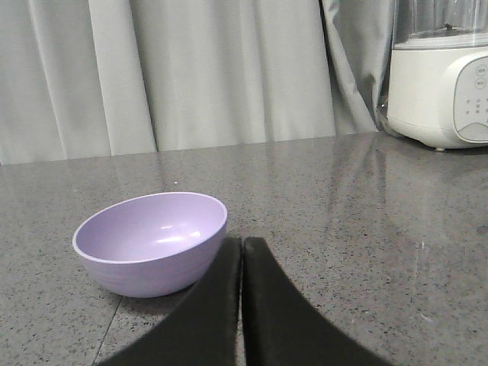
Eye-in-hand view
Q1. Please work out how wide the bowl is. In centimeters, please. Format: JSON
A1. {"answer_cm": 11.4}

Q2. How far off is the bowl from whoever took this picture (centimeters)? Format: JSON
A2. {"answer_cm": 38.7}

